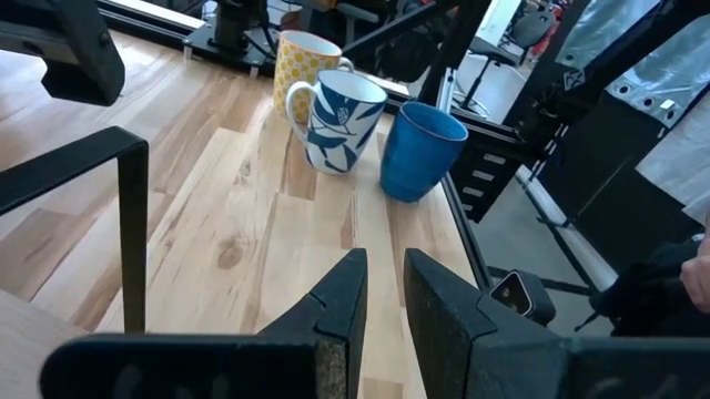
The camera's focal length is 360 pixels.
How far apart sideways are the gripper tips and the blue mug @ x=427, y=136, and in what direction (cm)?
From here, 6.5 cm to the right.
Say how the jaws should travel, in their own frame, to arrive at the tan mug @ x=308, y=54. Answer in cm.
Move 7.4 cm to the left, 7.7 cm up and 40.4 cm forward.
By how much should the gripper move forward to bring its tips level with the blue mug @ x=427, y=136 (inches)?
Close to 11.6 in.
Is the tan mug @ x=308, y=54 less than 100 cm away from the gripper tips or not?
yes
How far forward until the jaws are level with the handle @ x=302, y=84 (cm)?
The handle @ x=302, y=84 is 31.9 cm ahead.
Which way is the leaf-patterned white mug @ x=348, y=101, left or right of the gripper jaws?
I'd say left.
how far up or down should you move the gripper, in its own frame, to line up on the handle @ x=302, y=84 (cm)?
In the gripper's frame, the vertical correction needed to align with the handle @ x=302, y=84 is 4.3 cm up.
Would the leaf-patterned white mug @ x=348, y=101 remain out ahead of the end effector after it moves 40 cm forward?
no
